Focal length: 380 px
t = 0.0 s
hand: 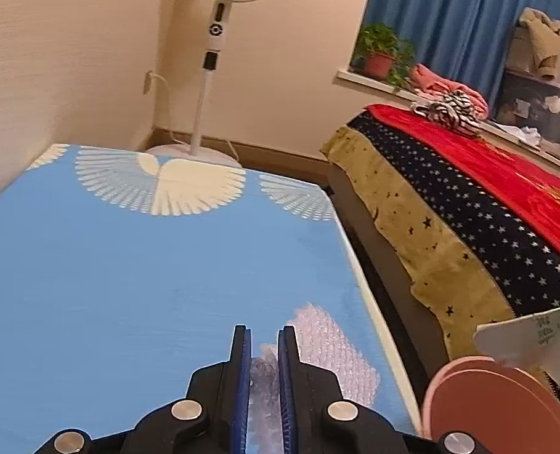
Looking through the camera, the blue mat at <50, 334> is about 25.1 centimetres away.
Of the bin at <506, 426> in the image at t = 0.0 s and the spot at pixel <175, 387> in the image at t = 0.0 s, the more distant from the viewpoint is the bin at <506, 426> in the image at t = 0.0 s.
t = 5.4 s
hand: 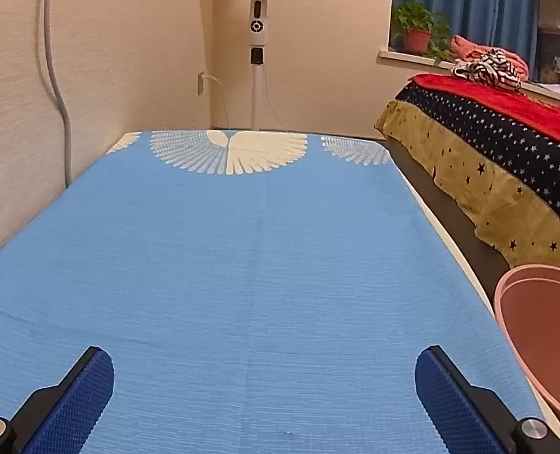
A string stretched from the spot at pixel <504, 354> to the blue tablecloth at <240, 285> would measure 21.2 centimetres.
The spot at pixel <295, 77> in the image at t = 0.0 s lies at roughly 152.9 centimetres from the camera.
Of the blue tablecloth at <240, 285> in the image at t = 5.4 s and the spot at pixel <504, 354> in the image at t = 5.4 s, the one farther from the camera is the blue tablecloth at <240, 285> in the image at t = 5.4 s.
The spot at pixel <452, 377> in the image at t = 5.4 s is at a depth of 8.6 centimetres.
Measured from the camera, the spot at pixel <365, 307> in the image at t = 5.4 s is 28.7 centimetres away.
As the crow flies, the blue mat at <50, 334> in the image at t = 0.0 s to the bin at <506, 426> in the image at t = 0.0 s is 50.3 centimetres.
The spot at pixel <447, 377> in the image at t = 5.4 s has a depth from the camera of 8.7 centimetres.
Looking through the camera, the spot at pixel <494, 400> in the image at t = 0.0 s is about 36.9 centimetres away.
